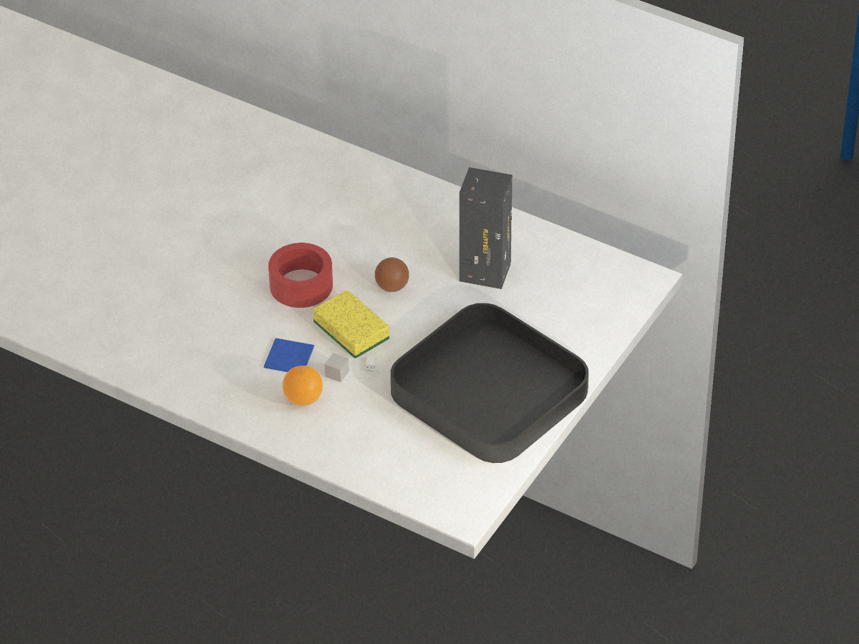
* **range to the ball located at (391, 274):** 4.65m.
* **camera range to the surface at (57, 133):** 4.98m.
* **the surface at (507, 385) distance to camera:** 4.54m.
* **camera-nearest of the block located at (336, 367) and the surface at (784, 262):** The block located at (336, 367).
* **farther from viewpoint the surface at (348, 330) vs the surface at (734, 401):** The surface at (734, 401).
